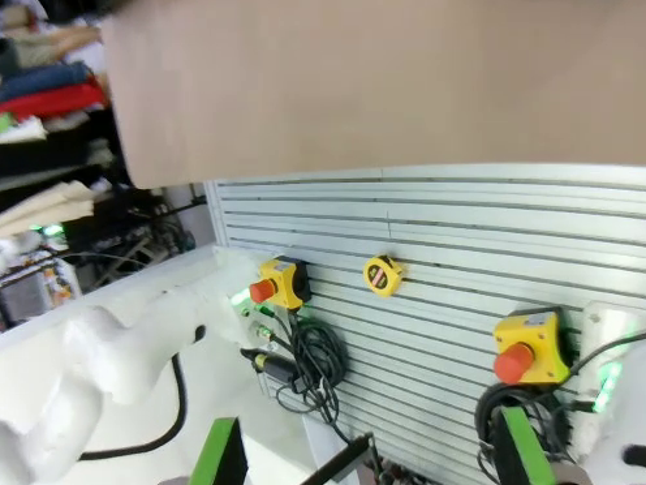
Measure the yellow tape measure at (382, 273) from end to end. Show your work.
Actual size ≈ 6.0 cm
Edge pixels: (369, 261), (397, 288)
Size in the image = √((397 − 369)² + (288 − 261)²) = 39 px
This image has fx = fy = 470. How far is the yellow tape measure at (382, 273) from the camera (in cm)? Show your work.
Distance = focal length × actual size / size in the image = 470 × 6.0 / 39 = 72.3 cm
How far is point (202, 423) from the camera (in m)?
1.917
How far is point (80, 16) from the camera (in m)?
0.657
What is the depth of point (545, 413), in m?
0.600
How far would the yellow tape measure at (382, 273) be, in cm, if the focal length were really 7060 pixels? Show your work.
Distance = focal length × actual size / size in the image = 7060 × 6.0 / 39 = 1086.2 cm
